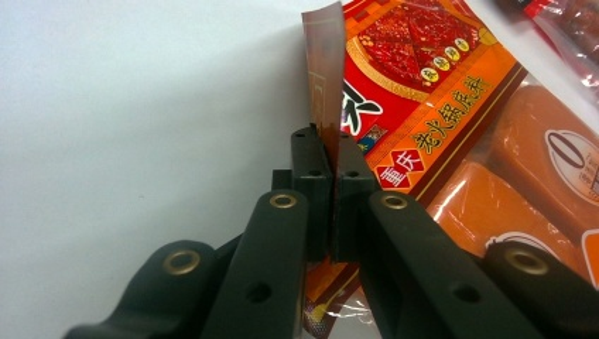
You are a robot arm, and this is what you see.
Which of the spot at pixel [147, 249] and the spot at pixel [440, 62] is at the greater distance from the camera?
the spot at pixel [440, 62]
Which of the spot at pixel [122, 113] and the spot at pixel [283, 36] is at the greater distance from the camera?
the spot at pixel [283, 36]
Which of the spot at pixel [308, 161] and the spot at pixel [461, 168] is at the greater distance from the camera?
the spot at pixel [461, 168]
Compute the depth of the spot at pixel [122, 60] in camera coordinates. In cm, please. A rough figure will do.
About 10 centimetres.
